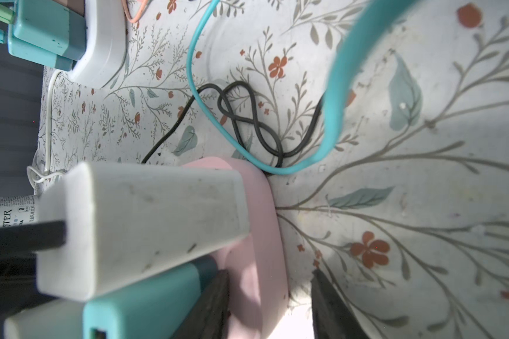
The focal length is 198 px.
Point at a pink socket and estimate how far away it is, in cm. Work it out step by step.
Pixel: (258, 228)
Opposite edges: (213, 256), (282, 241)
Span in the image = sqrt((282 - 213)**2 + (256 - 241)**2) = 71 px
Physical span ~ 3.6 cm
Depth = focal length * physical span / span in the image = 198 * 3.6 / 71 = 10.0 cm
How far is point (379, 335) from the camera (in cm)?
8.8
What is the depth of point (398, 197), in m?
0.086
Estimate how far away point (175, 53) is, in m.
0.178
